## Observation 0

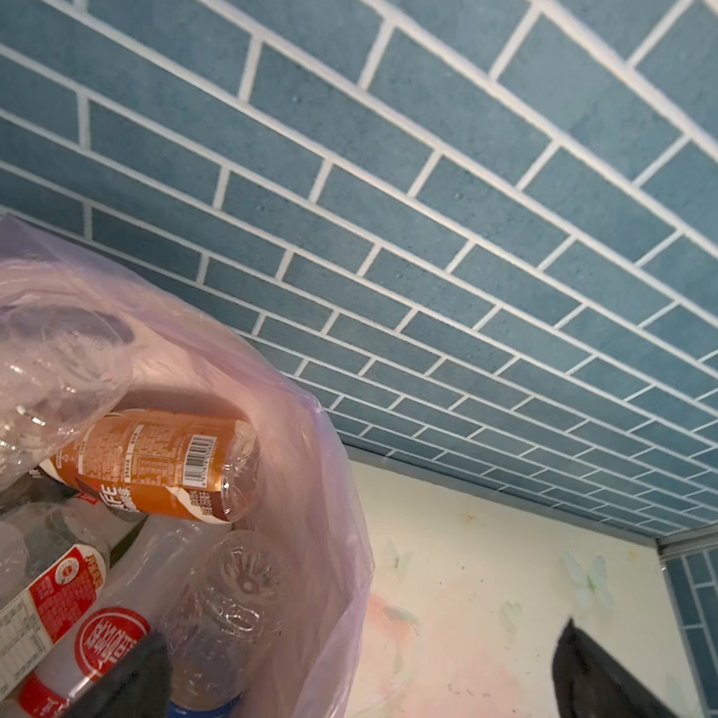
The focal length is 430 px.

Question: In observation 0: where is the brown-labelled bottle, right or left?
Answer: Left

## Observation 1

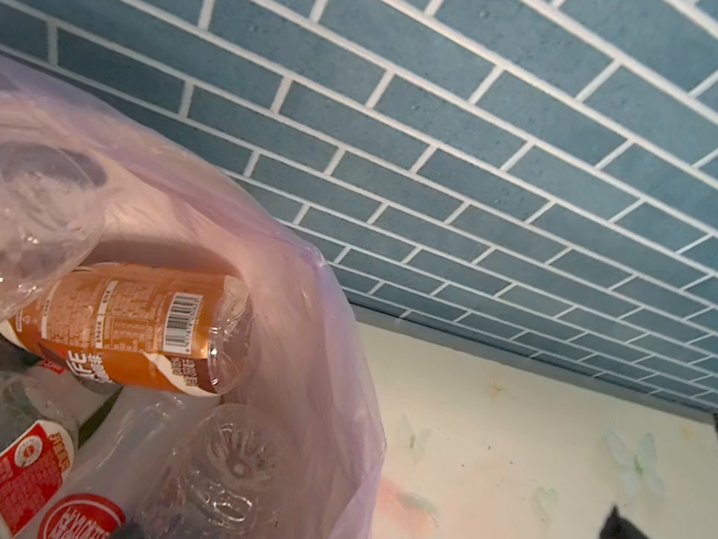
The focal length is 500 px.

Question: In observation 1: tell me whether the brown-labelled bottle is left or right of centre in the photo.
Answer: Left

